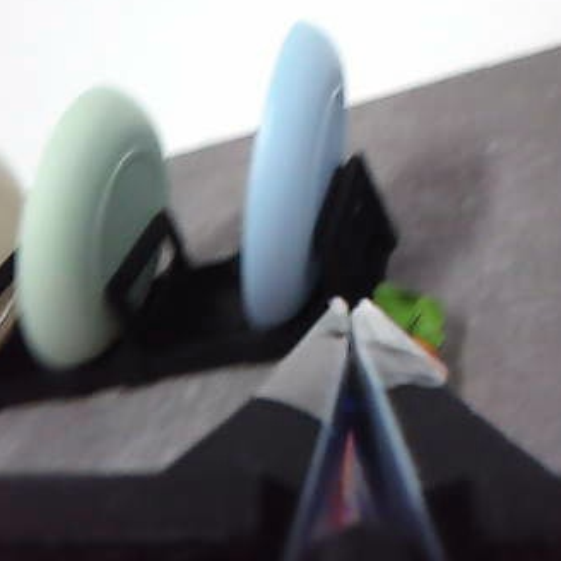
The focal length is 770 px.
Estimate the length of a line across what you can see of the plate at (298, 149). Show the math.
Real span: about 17.7 cm
Opposite edges: (259, 328), (324, 34)
Span in pixels = sqrt((324 - 259)^2 + (328 - 34)^2) = 301 px
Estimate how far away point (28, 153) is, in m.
0.952
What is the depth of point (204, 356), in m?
0.509
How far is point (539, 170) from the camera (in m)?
0.582
